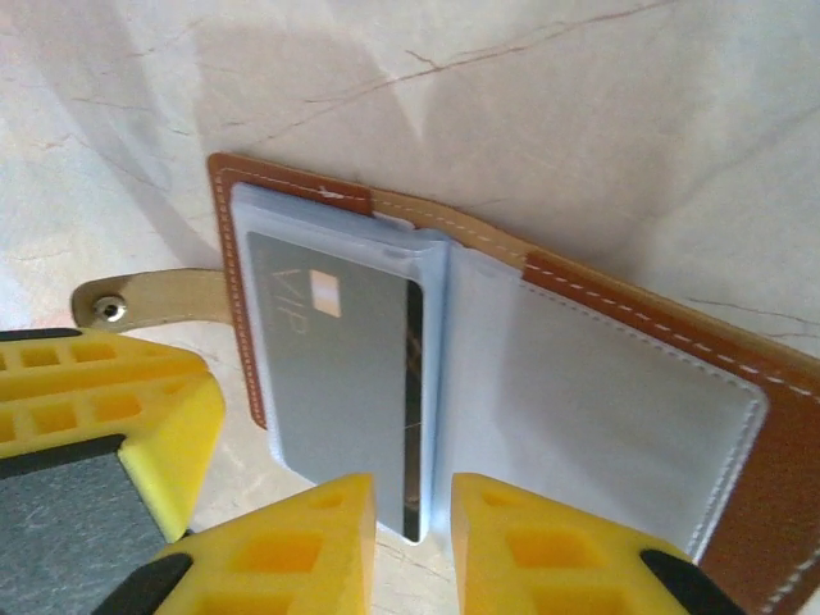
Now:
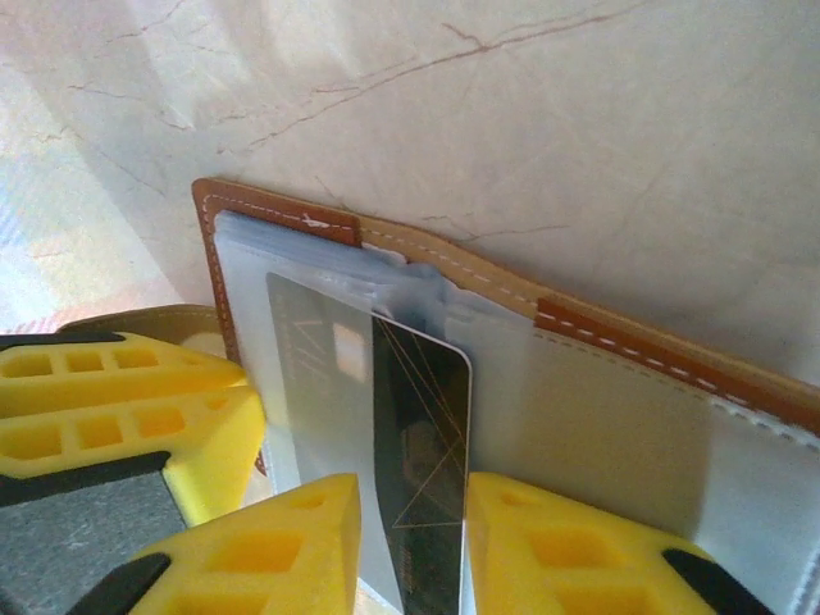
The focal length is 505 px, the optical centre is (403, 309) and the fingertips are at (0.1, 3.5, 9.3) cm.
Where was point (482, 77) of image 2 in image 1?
[437, 90]
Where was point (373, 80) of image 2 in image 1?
[353, 92]
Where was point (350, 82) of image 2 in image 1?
[335, 94]
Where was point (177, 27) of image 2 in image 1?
[183, 49]
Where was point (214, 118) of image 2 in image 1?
[217, 125]
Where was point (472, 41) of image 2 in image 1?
[428, 63]
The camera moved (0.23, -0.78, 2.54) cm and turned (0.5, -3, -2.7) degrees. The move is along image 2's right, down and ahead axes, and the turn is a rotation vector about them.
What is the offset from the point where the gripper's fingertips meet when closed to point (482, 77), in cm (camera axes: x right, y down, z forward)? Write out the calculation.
Same point in image 1: (437, 90)
Lens distortion: small
Without the rotation = (437, 90) rotated by (-0.5, 3, 2.7) degrees = (474, 97)
Parallax in y = 97 - 77 = 20 px
Pixels from centre = 97 - 309 = -212 px
Depth = (focal length × move down - pixels from centre × move ahead) / parallax = (505 × (-0.78) - (-212) × 2.54) / 20 = (-393.9 - (-538.48)) / 20 = 144.58 / 20 = 7.2 cm
Right of the camera = (x - centre x) × depth / focal length = (482 - 403) × 7.2 / 505 = 1.1 cm
Down from the camera = (y - centre y) × depth / focal length = (77 - 309) × 7.2 / 505 = -3.3 cm
Offset = (right, down, depth) - fingertips = (1.1, -3.3, 7.2) - (0.1, 3.5, 9.3) = (1.0, -6.8, -2.1) cm
Between the fingers? no
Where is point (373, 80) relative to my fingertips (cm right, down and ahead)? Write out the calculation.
Same point in image 1: (353, 92)
Lens distortion: small
Without the rotation = (353, 92) rotated by (-0.5, 3, 2.7) degrees = (390, 96)
Parallax in x = 390 - 373 = 17 px
Pixels from centre = 390 - 403 = -13 px
Depth = (focal length × move right - pixels from centre × move ahead) / parallax = (505 × 0.23 - (-13) × 2.54) / 17 = (116.15 - (-33.02)) / 17 = 149.17 / 17 = 8.8 cm
Right of the camera = (x - centre x) × depth / focal length = (373 - 403) × 8.8 / 505 = -0.5 cm
Down from the camera = (y - centre y) × depth / focal length = (80 - 309) × 8.8 / 505 = -4.0 cm
Offset = (right, down, depth) - fingertips = (-0.5, -4.0, 8.8) - (0.1, 3.5, 9.3) = (-0.6, -7.5, -0.5) cm
Between the fingers? no
